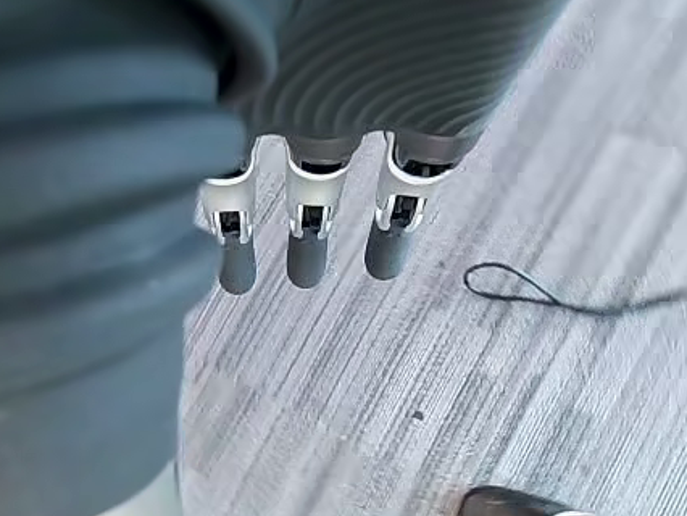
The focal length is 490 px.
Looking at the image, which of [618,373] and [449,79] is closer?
[449,79]

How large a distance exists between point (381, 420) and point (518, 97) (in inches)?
17.31

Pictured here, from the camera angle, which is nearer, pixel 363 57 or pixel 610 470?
pixel 363 57

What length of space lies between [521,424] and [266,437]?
11.55 inches

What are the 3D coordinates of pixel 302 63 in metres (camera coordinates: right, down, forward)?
(-0.007, -0.029, 0.078)

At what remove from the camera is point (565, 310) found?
583mm

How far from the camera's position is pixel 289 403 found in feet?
1.951

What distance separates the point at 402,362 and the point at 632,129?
382 mm

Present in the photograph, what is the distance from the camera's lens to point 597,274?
23.31 inches

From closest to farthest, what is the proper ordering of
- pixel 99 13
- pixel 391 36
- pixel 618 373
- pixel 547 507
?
pixel 99 13 < pixel 391 36 < pixel 547 507 < pixel 618 373

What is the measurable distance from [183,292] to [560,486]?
22.38 inches

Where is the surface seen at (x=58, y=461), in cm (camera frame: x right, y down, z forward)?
(-3.5, 2.5, 5.4)

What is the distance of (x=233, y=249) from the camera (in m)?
0.155

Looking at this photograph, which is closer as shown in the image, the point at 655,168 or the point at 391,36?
the point at 391,36

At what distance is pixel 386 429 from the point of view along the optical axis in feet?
1.861

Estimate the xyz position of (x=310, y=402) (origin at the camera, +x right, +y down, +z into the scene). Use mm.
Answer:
(-40, 181, 592)

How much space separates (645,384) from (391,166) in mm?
525

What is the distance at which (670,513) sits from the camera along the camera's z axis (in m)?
0.494

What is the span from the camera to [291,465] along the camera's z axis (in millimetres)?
567

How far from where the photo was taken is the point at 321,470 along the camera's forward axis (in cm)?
56.0

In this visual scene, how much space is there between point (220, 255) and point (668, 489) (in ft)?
1.953

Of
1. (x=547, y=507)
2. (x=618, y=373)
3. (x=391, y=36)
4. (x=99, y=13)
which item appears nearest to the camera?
(x=99, y=13)

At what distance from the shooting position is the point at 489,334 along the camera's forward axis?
0.586m
